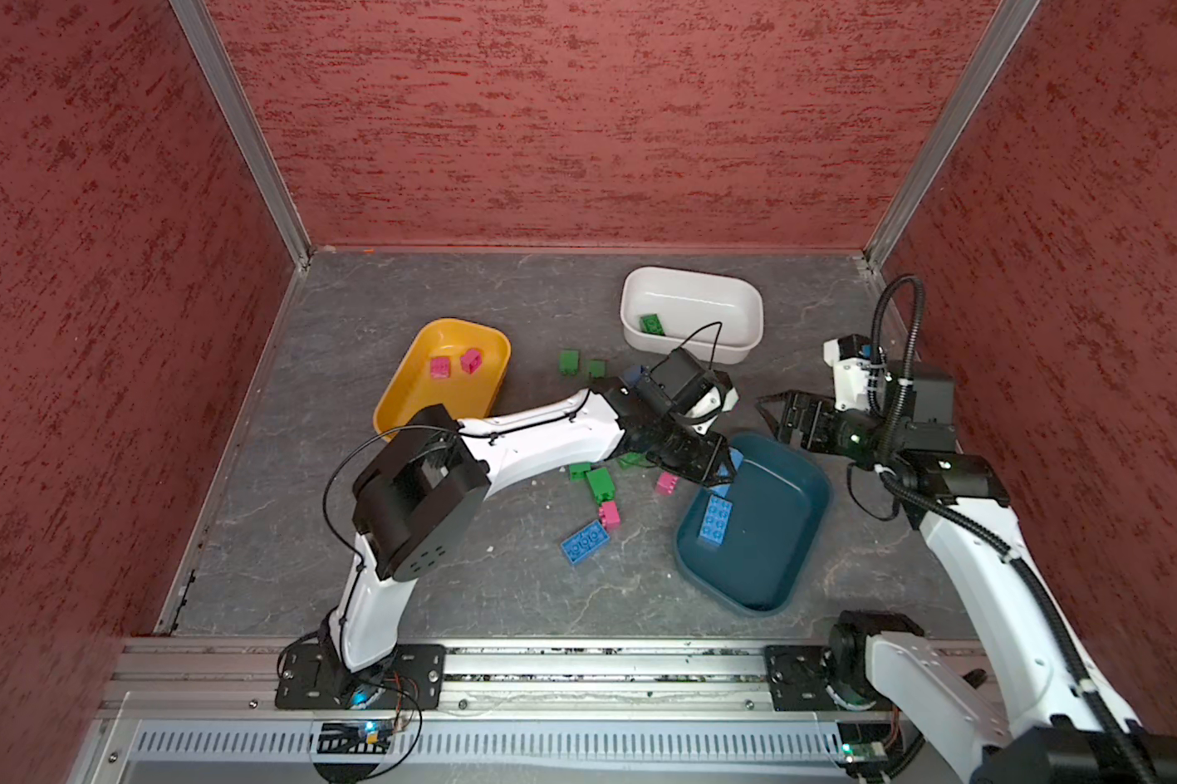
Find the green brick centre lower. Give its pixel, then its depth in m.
(602, 490), 0.888 m
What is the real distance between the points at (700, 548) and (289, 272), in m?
0.97
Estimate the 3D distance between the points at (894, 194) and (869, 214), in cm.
5.9
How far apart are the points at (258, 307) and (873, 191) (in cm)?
119.4
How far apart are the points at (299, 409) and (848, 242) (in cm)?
113.1
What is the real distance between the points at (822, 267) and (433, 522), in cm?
102.0
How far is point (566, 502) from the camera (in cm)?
90.4
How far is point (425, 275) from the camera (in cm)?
121.4
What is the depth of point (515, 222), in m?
1.24
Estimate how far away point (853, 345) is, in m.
0.72
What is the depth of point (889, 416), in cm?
64.1
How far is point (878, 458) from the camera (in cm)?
65.3
